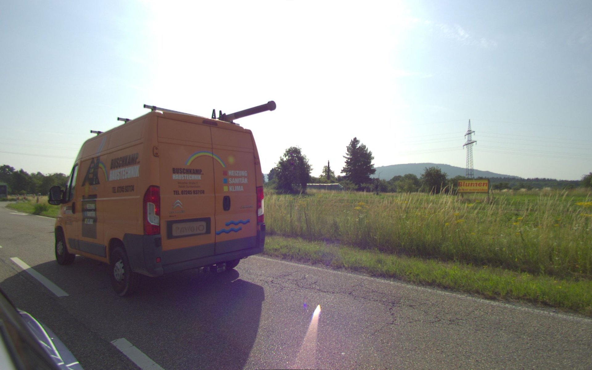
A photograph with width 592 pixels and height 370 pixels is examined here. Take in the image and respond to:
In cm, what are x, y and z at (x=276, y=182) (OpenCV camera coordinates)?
(-20, -2, 397)

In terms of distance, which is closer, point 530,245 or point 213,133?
point 213,133

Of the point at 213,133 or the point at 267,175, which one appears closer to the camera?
the point at 213,133

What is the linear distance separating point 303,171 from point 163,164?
1.91 meters

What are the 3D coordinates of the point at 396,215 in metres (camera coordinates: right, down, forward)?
(2.59, 0.75, 7.53)

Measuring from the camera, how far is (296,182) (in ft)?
14.2

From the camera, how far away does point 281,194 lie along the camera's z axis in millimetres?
4050

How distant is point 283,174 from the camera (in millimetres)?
4120

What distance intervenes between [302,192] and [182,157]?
1768 mm

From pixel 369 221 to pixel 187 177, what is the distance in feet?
17.3

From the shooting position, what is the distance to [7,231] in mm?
11762

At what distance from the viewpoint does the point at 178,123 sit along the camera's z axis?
3.39m

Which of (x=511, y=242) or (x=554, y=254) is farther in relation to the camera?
(x=511, y=242)

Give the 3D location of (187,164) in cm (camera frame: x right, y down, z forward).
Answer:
(-108, -20, 321)

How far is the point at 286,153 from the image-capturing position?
4213 mm

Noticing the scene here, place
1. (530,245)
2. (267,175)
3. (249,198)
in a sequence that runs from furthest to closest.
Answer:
(530,245)
(267,175)
(249,198)

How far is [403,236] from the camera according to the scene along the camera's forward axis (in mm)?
7094

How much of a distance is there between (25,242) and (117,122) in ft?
23.5

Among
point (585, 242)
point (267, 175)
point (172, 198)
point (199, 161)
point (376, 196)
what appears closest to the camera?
point (199, 161)

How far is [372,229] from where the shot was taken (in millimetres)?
7674

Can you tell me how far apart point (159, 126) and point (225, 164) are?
3.38 ft

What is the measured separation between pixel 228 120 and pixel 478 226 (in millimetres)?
5405

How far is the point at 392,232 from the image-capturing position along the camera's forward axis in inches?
281
